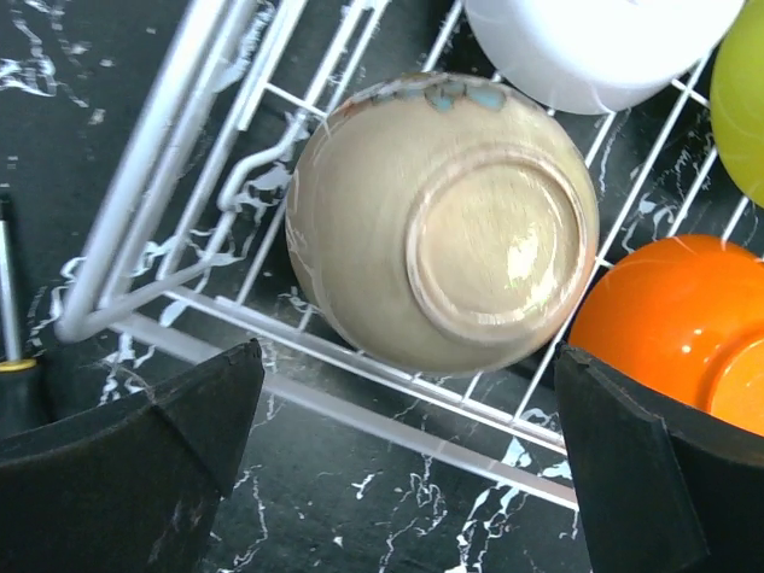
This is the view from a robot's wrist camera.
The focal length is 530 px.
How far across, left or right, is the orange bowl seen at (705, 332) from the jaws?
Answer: Looks like 11.3 centimeters right.
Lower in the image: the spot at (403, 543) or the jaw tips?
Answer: The spot at (403, 543) is lower in the image.
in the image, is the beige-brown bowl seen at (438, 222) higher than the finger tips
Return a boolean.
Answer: True.
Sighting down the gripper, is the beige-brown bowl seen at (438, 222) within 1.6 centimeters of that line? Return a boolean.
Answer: false
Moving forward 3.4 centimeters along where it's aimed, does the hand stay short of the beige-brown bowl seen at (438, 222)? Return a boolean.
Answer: false
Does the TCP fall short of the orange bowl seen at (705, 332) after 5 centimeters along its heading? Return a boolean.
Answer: false
